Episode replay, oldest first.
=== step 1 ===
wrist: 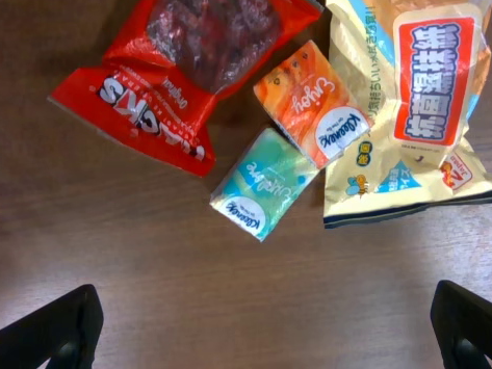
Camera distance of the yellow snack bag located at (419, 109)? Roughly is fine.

24 centimeters

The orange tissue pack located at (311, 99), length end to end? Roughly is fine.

7 centimeters

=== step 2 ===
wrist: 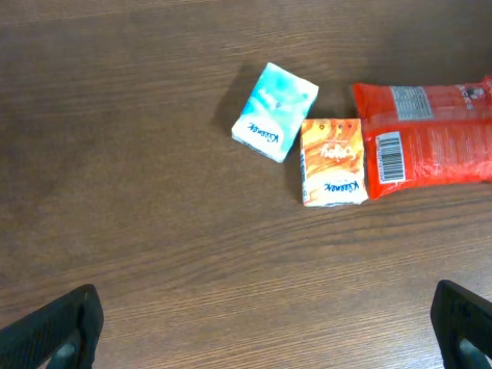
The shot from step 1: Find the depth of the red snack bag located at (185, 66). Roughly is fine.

22 centimeters

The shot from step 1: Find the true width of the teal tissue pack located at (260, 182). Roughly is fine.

7 centimeters

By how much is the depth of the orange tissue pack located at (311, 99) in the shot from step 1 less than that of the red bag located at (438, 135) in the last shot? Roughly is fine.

7 centimeters

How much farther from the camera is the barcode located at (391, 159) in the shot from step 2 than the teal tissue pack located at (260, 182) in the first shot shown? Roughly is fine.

4 centimeters

